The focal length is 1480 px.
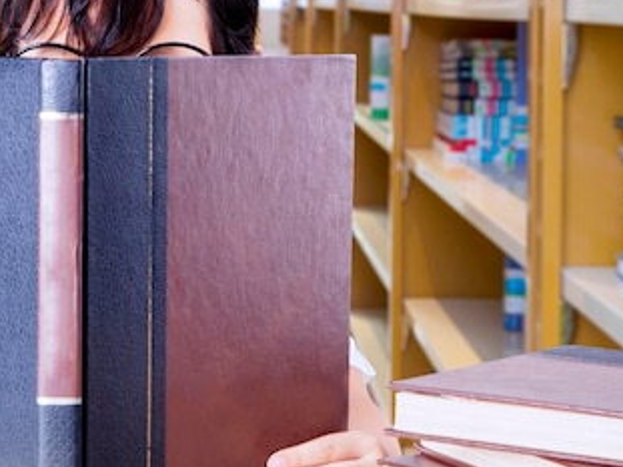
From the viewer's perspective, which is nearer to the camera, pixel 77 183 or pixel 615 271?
pixel 77 183

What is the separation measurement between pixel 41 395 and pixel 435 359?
2.28m

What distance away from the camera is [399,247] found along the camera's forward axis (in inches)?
146

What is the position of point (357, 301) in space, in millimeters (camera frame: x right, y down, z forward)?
(161, 238, 5192)

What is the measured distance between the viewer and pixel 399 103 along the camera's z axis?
3.78 m

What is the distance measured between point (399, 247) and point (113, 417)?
298 cm

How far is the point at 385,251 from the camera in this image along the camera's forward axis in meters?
4.38

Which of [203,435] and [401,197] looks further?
[401,197]

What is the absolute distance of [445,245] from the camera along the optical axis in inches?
147

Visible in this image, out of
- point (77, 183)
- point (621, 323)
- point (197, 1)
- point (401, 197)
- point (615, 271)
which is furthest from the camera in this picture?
point (401, 197)

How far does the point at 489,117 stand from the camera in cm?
347

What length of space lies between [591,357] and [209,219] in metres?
0.23

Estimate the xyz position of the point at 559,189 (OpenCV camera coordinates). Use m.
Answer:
(0.34, -0.06, 2.04)

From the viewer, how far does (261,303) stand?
81 cm

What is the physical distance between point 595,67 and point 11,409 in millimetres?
1430

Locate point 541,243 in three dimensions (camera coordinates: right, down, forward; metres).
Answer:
(0.32, 0.01, 2.07)

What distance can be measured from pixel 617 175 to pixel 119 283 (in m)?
1.40

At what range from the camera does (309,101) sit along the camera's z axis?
2.65 feet

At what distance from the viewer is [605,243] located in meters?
2.06

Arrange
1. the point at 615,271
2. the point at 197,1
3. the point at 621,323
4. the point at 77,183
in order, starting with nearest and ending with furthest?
the point at 77,183
the point at 197,1
the point at 621,323
the point at 615,271

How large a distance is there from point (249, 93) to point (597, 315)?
1119mm

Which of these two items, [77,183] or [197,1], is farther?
[197,1]

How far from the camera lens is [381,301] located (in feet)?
17.3
